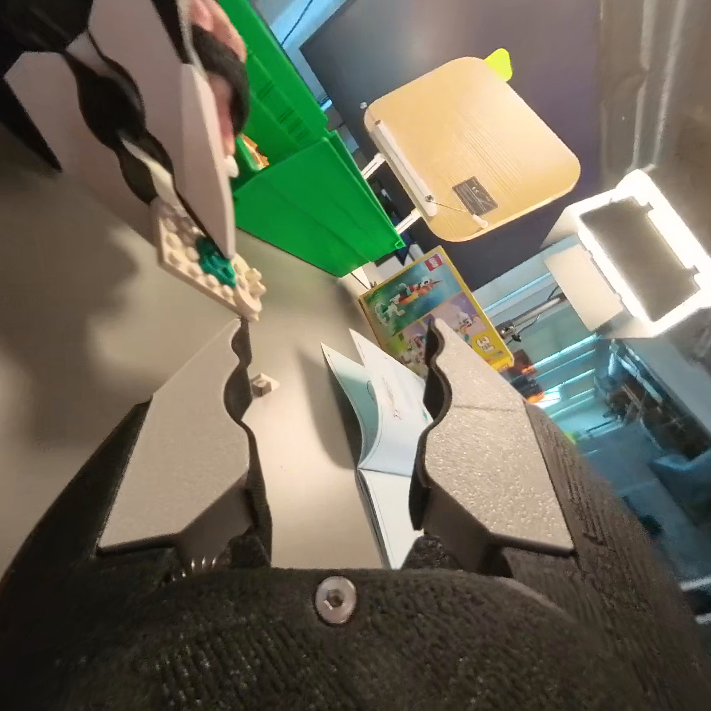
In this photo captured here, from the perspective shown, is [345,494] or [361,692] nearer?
[361,692]

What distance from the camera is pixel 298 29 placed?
2260mm

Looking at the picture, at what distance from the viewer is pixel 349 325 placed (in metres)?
0.44

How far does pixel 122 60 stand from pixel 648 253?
60.6 cm

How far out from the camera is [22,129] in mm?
128

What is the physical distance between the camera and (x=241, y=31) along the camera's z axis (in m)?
0.35

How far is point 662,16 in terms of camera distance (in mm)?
2180

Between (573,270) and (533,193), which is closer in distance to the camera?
(533,193)

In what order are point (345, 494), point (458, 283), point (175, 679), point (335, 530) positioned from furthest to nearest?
point (458, 283)
point (345, 494)
point (335, 530)
point (175, 679)

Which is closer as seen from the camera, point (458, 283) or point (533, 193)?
point (458, 283)

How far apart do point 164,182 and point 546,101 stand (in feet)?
6.29

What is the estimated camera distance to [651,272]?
49.6 centimetres

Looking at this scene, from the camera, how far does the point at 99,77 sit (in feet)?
0.44

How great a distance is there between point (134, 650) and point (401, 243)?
19.61 inches

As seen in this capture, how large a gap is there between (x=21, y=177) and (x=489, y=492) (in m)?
0.20

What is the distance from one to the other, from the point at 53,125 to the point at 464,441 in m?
0.18

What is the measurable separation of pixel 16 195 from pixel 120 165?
50mm

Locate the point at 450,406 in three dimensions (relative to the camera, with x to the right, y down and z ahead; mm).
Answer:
(23, 13, 91)

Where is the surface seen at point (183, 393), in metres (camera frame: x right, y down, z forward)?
(-0.046, 0.010, 0.092)

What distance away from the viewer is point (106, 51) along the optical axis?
0.392 ft

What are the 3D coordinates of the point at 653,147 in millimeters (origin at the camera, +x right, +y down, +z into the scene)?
(2308, -1623, 2879)

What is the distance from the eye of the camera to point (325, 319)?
0.38m

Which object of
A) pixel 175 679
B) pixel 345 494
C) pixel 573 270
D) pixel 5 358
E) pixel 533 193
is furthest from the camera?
pixel 573 270
